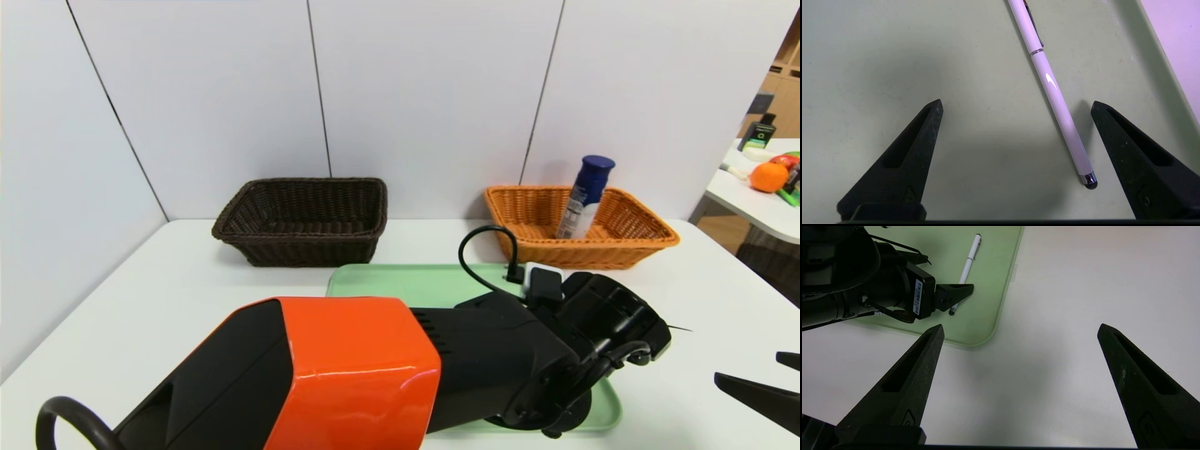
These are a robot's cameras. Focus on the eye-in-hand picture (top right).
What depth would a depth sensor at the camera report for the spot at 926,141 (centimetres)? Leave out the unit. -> 9.4
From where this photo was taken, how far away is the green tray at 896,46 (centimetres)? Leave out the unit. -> 13.4
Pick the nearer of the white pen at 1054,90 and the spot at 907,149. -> spot at 907,149
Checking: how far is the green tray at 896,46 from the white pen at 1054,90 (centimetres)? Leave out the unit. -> 10.9
